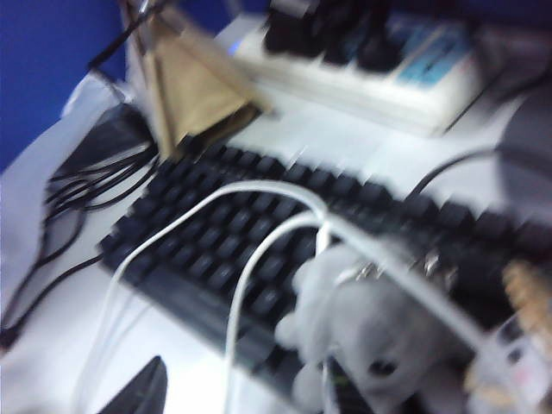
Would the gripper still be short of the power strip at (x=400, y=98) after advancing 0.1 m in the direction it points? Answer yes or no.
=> Yes
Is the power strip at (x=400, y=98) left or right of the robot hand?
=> Right
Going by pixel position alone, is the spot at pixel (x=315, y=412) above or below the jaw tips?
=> Below
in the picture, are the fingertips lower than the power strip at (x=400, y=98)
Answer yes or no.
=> Yes
